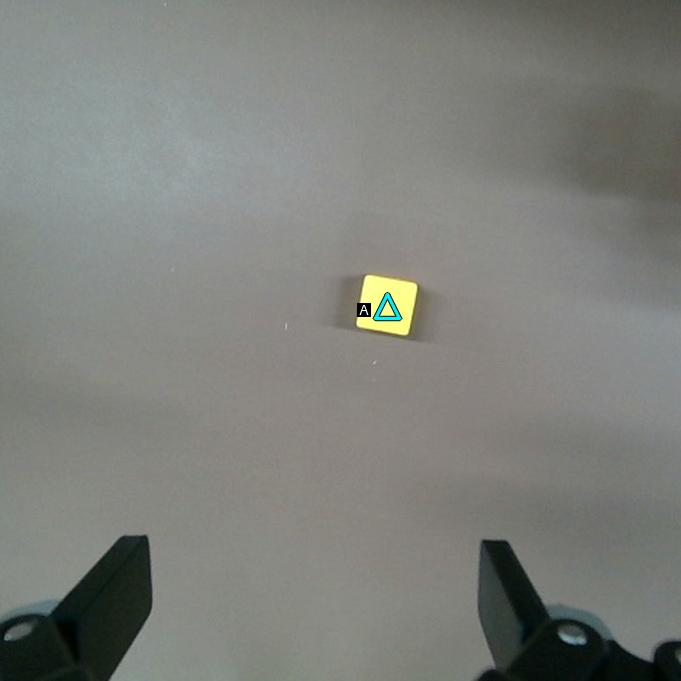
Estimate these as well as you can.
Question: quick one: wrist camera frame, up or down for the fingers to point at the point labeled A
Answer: up

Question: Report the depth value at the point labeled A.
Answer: 522 mm

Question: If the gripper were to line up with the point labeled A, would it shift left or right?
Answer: right

